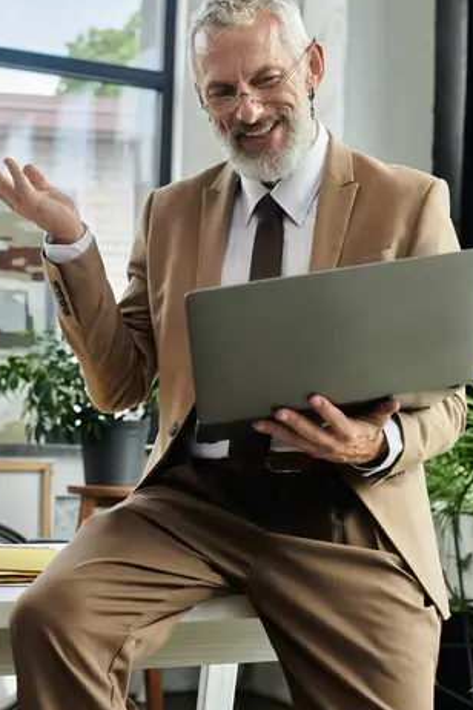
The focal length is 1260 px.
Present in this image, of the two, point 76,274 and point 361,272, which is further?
point 76,274

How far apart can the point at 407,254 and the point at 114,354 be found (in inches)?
18.1

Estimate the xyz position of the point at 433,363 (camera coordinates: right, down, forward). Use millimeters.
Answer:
(239, 10, 1533)

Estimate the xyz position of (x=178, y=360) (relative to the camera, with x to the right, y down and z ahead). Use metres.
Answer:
(-0.08, 0.01, 1.81)

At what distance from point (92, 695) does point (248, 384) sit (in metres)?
0.41

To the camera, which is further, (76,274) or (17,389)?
(17,389)

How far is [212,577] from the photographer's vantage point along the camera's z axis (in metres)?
1.67

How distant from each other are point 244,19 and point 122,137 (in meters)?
2.64

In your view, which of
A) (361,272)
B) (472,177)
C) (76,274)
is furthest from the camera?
(472,177)

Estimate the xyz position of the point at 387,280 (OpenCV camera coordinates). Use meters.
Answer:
(0.17, -0.09, 1.46)

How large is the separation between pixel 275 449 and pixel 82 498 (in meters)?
1.98

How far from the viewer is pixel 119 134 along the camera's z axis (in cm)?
445

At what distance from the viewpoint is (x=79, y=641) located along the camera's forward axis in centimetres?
150

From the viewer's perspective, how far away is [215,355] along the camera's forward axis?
4.89 feet

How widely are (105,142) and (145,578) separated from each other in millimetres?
3027

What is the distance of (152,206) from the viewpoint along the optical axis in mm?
2004

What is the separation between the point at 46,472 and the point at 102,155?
3.78ft

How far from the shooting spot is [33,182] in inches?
68.6

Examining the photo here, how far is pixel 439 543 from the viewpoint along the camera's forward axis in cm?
313

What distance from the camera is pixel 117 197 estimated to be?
174 inches

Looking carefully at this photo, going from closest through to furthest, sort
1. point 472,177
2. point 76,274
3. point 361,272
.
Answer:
point 361,272 → point 76,274 → point 472,177

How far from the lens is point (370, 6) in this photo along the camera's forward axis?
13.5ft

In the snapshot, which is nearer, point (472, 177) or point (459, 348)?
point (459, 348)
